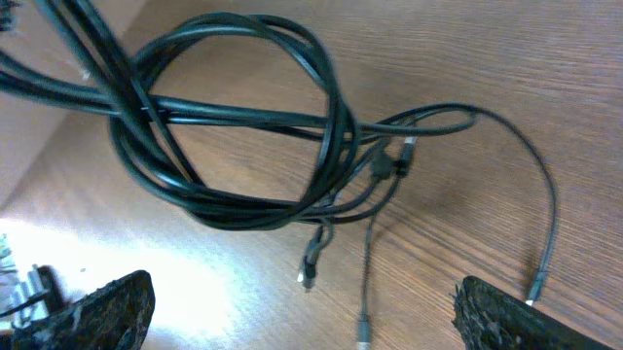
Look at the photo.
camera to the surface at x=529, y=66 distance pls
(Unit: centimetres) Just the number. 27.4
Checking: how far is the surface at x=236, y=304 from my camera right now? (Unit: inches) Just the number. 12.8
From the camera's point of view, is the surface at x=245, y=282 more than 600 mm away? No.
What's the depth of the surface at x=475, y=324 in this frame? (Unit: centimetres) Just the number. 8.5
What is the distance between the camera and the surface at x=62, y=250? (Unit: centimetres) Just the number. 53.5
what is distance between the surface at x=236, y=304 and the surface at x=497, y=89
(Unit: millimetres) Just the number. 324
